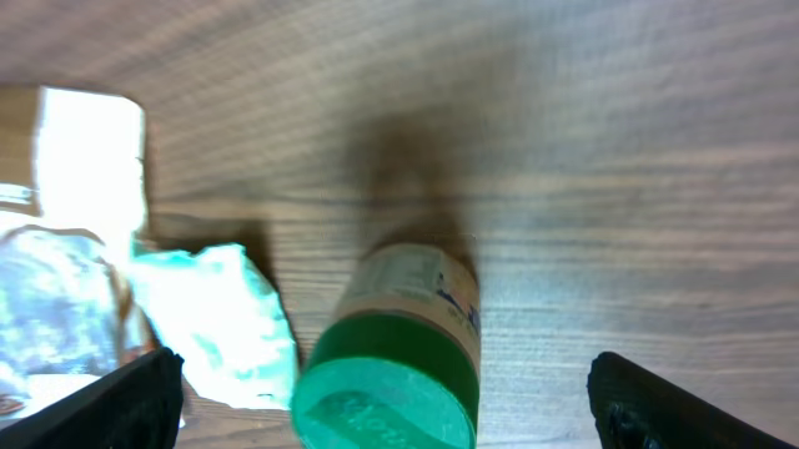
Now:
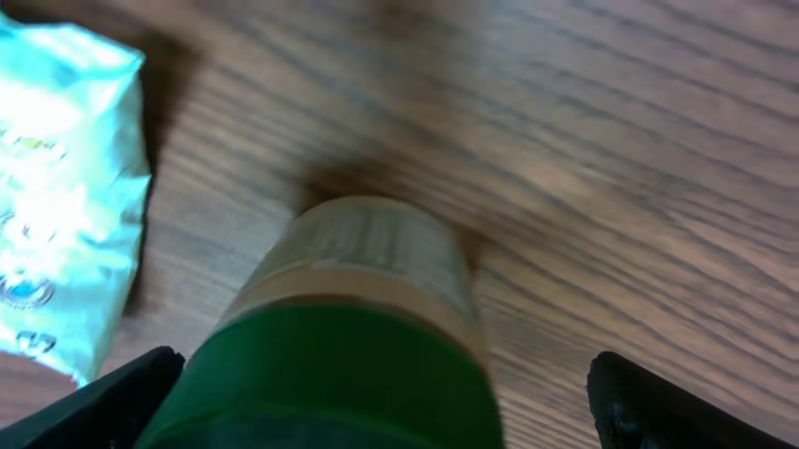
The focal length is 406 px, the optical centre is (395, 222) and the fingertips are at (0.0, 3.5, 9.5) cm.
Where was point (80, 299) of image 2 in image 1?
[274, 369]
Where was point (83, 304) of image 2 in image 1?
[276, 371]
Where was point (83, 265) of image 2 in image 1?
[268, 351]
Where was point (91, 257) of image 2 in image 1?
[271, 345]
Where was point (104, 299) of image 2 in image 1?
[286, 365]
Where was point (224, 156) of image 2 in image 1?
[303, 263]
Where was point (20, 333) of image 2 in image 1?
[257, 394]
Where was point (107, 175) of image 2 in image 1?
[256, 299]
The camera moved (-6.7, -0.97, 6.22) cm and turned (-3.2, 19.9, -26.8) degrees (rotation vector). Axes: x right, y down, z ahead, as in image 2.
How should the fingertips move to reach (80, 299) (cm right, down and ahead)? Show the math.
Match in image 1: (274, 369)
Lens distortion: small
With the camera's turn undone = (274, 369) rotated by (3.2, -19.9, 26.8) degrees = (39, 253)
Parallax in y = 253 − 299 = -46 px
Pixels from centre = 253 − 222 = 31 px
Depth = (focal length × move down − pixels from centre × move ahead) / parallax = (406 × (-0.97) − 31 × 6.22) / (-46) = (-393.82 − 192.82) / (-46) = -586.64 / (-46) = 12.8 cm
Right of the camera ≈ -10.1 cm
Down from the camera ≈ 2.5 cm
From the fingertips = (right, down, depth) − fingertips = (-10.1, 2.5, 12.8) − (0.0, 3.5, 9.5) = (-10.1, -1.0, 3.3) cm
Between the fingers? no
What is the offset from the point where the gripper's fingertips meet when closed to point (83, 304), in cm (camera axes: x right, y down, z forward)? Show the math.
Match in image 1: (276, 371)
Lens distortion: small
With the camera's turn undone = (276, 371) rotated by (3.2, -19.9, 26.8) degrees = (40, 256)
Parallax in y = 256 − 304 = -48 px
Pixels from centre = 256 − 222 = 34 px
Depth = (focal length × move down − pixels from centre × move ahead) / parallax = (406 × (-0.97) − 34 × 6.22) / (-48) = (-393.82 − 211.48) / (-48) = -605.3 / (-48) = 12.6 cm
Right of the camera = (x − centre x) × depth / focal length = (83 − 395) × 12.6 / 406 = -9.7 cm
Down from the camera = (y − centre y) × depth / focal length = (304 − 222) × 12.6 / 406 = 2.5 cm
From the fingertips = (right, down, depth) − fingertips = (-9.7, 2.5, 12.6) − (0.0, 3.5, 9.5) = (-9.7, -1.0, 3.1) cm
Between the fingers? no
